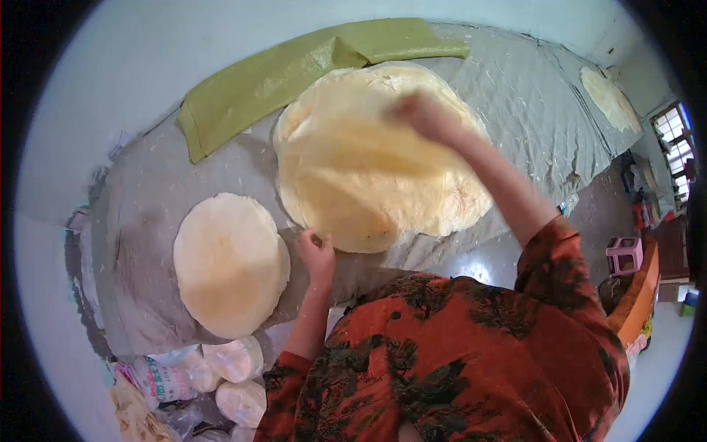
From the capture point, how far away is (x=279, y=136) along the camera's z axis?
563mm

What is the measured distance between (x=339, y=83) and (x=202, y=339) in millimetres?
870

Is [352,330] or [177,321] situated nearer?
[352,330]

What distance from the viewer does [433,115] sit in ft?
0.81

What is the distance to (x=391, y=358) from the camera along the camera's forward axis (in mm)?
218

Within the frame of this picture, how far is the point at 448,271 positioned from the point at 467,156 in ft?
3.59

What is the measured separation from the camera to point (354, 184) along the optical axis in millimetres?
535

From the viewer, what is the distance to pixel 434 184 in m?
0.51

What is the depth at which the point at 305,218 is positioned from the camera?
541 mm

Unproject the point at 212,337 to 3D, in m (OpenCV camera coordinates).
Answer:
(-0.419, 0.298, 0.491)

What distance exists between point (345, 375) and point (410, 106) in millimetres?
351

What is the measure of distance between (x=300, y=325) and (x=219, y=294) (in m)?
0.27

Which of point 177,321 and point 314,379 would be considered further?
point 177,321

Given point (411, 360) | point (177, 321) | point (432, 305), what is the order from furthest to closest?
point (177, 321), point (432, 305), point (411, 360)

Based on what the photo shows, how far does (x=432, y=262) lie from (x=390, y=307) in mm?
290

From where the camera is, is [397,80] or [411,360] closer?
[411,360]

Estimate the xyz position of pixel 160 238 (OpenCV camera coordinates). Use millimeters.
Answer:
(-668, 19, 540)

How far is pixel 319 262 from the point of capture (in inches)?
16.45

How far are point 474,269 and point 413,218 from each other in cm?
95.7

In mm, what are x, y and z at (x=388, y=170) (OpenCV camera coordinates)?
(68, -149, 525)

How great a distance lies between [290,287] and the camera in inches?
20.31

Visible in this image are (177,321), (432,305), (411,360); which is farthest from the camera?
(177,321)

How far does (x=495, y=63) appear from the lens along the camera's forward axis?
64.4 cm
